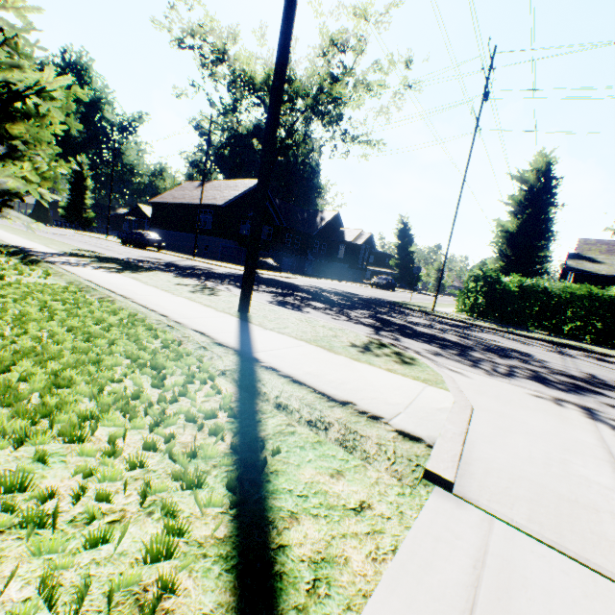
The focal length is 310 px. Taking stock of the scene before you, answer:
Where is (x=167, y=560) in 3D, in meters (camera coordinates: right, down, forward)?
(-0.54, 0.97, 1.18)

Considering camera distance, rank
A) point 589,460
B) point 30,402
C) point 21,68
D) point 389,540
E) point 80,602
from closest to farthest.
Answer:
point 80,602 < point 389,540 < point 30,402 < point 589,460 < point 21,68

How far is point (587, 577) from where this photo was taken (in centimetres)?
144

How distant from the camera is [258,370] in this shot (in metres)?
3.04

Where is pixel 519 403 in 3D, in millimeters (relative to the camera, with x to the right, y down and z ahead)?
(2507, 1131, 3639)

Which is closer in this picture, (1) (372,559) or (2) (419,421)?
(1) (372,559)

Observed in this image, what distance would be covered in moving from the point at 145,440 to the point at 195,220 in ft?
125

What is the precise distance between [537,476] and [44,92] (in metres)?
7.15

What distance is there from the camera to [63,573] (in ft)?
3.51

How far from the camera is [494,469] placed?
7.14ft

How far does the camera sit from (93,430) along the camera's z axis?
1.81 metres

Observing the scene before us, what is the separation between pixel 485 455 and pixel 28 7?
8.30 metres

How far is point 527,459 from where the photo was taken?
2365 millimetres

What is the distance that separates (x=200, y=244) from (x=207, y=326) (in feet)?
111

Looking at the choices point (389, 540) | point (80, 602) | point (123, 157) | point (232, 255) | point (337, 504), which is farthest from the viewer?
point (123, 157)

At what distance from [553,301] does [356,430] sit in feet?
52.4

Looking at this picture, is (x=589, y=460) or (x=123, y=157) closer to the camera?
(x=589, y=460)

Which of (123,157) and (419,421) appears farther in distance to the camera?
(123,157)

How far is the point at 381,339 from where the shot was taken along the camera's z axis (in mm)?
5703

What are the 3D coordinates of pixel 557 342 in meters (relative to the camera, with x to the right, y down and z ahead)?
(9.10, 1.28, 11.18)

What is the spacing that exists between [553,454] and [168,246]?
141ft

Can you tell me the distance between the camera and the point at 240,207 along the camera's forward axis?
116 ft

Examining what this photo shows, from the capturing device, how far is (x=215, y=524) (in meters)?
1.37
